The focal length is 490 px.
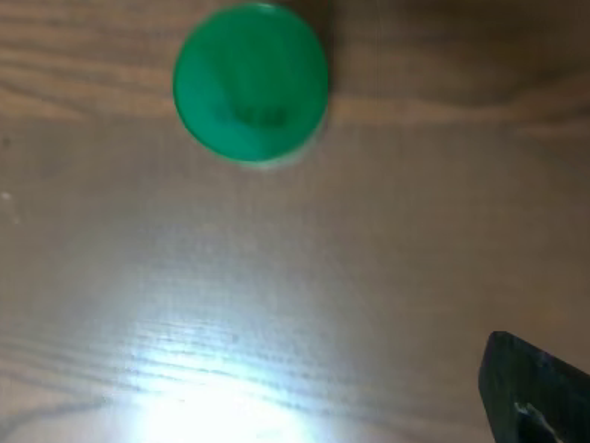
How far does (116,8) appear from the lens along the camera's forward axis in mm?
280

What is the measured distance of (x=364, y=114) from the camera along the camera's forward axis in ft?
0.914

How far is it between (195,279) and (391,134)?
0.463ft

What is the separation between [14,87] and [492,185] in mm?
294

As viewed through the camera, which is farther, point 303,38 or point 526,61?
point 526,61

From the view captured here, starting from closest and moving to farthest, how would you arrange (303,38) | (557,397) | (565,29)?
(557,397)
(303,38)
(565,29)

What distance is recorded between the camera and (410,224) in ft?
0.924

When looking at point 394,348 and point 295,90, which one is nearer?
point 295,90

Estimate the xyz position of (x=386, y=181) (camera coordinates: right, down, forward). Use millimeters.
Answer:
(50, -23, 281)

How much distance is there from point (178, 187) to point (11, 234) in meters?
0.118

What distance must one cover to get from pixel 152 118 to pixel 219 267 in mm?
99

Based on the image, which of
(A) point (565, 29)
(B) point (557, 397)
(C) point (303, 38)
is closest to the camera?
(B) point (557, 397)

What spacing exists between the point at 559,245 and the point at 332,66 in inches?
6.12

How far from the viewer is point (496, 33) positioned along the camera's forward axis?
273mm

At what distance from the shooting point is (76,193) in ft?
0.948

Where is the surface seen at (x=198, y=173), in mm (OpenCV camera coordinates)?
(-58, -29, 285)

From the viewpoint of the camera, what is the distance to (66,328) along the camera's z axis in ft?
0.969

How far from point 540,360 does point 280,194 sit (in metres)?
0.207

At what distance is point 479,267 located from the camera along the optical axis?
0.282m

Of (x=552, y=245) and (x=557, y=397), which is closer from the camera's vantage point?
(x=557, y=397)

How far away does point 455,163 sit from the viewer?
278mm

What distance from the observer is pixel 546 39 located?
272 mm

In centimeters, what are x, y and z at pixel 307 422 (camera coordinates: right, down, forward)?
(0.6, 11.8, 29.2)
